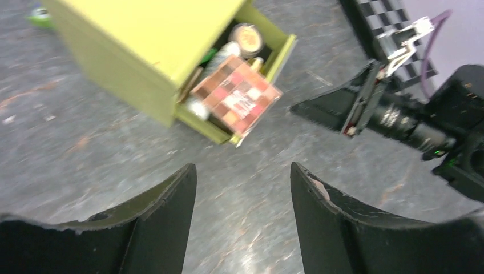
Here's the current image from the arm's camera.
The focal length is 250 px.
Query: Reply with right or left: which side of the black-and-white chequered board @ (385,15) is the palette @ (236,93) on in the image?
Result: left
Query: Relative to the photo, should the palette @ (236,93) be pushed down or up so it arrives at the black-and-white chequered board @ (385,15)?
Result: up
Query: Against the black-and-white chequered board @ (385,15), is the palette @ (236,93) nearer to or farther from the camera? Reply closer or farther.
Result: closer
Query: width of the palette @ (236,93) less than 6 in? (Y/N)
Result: Y
